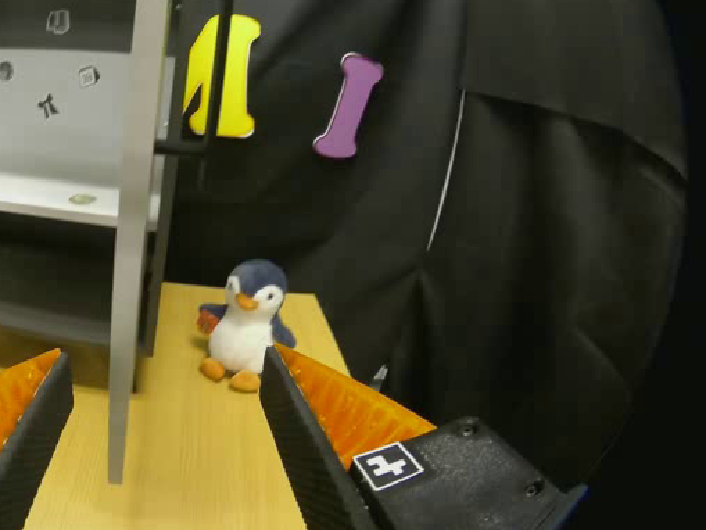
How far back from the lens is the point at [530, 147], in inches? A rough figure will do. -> 41 inches
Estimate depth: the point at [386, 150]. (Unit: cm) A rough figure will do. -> 112 centimeters
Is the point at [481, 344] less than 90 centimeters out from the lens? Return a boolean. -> false
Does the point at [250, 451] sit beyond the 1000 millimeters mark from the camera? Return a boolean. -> false
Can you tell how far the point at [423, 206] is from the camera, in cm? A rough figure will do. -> 125 centimeters
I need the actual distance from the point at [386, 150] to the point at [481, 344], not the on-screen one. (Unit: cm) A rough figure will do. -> 66 centimeters
